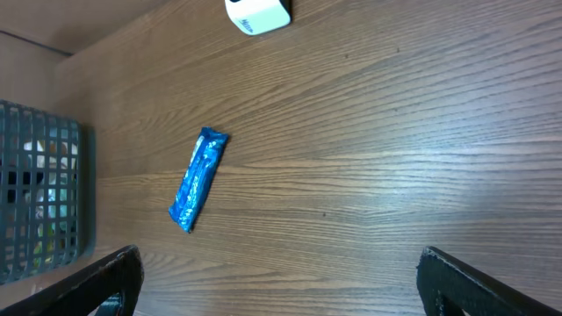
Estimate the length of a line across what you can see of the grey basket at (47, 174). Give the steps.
True span ~ 34.3 cm
Edge pixels: (47, 114), (47, 270)
Span in pixels = 270 - 114 = 156 px
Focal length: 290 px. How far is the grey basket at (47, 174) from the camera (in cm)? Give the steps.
Depth = focal length * true span / span in pixels = 290 * 34.3 / 156 = 63.8 cm
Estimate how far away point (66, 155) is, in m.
0.655
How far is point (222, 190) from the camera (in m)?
0.491
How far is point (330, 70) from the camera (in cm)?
40.4
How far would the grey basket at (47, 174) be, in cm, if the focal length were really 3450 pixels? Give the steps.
Depth = focal length * true span / span in pixels = 3450 * 34.3 / 156 = 758.6 cm
